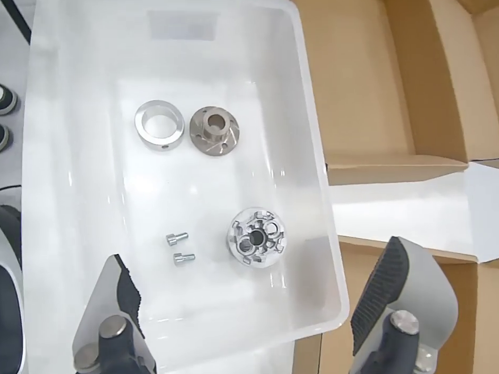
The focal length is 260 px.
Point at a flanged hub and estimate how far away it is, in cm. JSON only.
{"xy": [214, 130], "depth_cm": 27.7}
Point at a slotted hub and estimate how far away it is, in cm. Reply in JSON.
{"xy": [255, 236], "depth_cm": 24.9}
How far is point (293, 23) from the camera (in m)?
0.227
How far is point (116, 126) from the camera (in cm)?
26.8
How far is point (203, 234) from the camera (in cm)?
28.3
